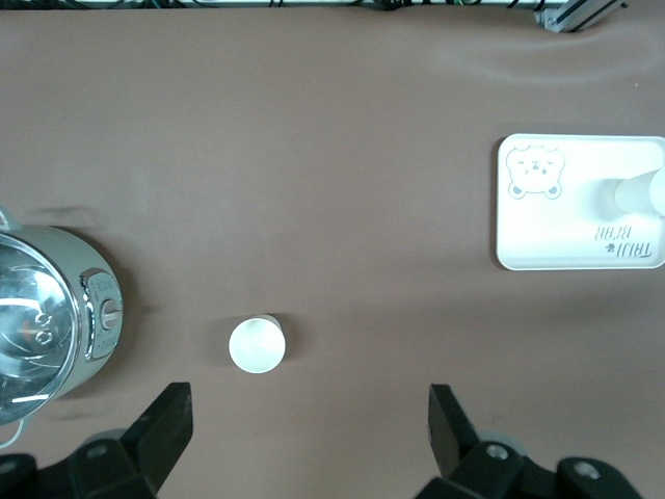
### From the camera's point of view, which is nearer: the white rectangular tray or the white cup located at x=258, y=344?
Pretty sure it's the white cup.

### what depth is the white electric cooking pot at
Roughly 0.528 metres.

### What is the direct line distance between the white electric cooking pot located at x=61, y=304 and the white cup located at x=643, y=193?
Looks like 0.852 metres.

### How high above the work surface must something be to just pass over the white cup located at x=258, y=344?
It reaches 0.084 metres.

